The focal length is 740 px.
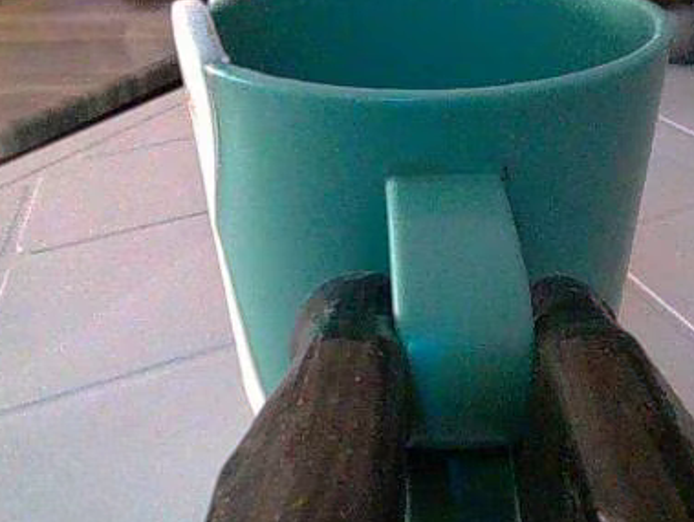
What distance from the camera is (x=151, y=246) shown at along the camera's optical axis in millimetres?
301

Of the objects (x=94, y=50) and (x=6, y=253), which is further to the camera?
(x=94, y=50)

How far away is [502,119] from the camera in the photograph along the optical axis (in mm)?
93

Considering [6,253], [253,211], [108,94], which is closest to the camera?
[253,211]

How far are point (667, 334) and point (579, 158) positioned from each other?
0.14m

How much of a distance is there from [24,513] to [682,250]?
0.743ft

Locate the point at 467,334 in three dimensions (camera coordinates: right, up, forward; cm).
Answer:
(1.3, -0.8, 7.7)

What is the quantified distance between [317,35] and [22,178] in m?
0.26

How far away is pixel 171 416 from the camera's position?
0.21m

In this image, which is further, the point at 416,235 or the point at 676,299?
the point at 676,299

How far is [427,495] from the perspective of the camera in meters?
0.08

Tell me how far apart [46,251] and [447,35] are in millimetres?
201

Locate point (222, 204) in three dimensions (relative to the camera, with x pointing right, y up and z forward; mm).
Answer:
(-20, 9, 121)

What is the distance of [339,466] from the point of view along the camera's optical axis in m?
0.06

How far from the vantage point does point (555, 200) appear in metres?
0.10

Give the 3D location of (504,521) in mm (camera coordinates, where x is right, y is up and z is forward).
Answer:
(18, -30, 85)

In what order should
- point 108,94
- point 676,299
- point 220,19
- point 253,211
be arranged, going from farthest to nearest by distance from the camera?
point 108,94 > point 676,299 > point 220,19 > point 253,211

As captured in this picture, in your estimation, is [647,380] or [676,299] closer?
[647,380]

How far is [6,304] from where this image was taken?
0.885 feet

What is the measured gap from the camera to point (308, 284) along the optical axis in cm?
11.1

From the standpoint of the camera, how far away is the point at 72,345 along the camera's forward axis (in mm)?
244
